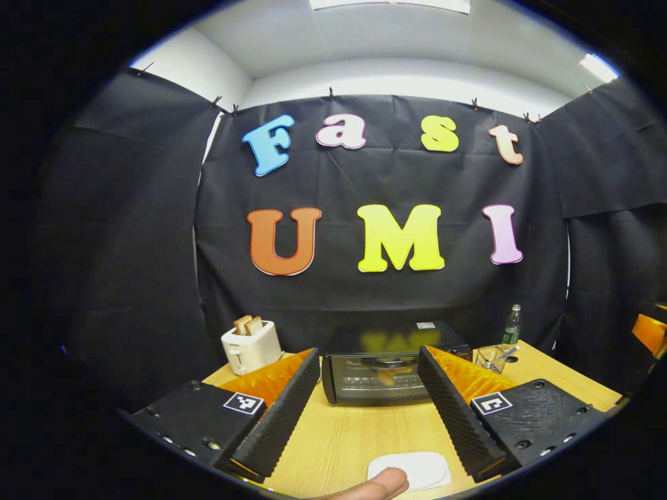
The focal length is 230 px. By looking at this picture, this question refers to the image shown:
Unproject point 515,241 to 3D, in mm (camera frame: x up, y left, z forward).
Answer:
(51, -822, 760)

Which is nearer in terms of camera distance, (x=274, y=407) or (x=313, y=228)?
(x=274, y=407)

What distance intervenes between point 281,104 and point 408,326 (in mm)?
1317

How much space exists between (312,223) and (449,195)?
0.62 meters

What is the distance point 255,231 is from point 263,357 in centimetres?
58.3

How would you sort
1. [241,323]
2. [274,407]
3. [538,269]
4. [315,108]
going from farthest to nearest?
[315,108]
[538,269]
[241,323]
[274,407]

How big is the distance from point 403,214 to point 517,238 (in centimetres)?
57.3

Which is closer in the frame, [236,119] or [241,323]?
[241,323]

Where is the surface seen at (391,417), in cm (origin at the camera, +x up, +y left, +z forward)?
(-45.6, -11.3, 37.3)

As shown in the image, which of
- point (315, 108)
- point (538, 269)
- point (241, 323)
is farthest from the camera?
point (315, 108)

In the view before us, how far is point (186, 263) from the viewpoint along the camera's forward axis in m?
0.84

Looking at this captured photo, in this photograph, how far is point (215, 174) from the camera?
0.94m

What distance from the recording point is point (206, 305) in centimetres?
90.3

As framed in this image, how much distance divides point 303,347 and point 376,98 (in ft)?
4.66

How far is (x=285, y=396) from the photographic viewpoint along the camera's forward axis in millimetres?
83

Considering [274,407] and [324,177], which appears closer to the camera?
[274,407]

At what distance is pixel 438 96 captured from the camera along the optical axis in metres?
0.88

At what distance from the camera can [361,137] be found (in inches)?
35.72

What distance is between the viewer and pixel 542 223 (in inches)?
28.71

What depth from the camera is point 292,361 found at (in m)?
0.12

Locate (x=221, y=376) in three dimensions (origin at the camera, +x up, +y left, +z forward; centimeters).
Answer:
(-46.2, 39.9, 55.8)

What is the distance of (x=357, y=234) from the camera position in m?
0.90

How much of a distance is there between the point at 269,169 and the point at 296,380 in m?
1.01
